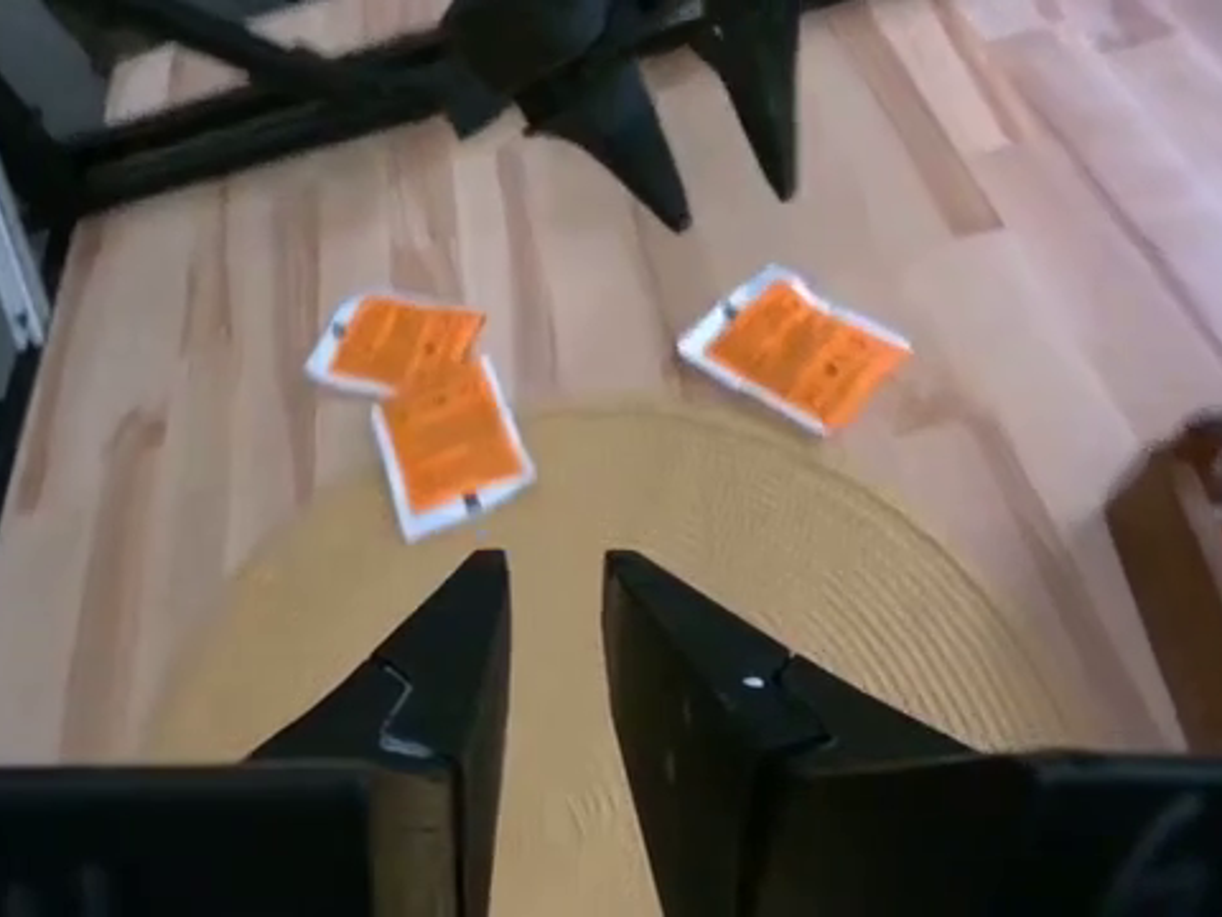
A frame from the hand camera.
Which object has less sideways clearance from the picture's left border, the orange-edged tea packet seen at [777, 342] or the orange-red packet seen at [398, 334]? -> the orange-red packet
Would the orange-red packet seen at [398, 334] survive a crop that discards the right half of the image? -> yes
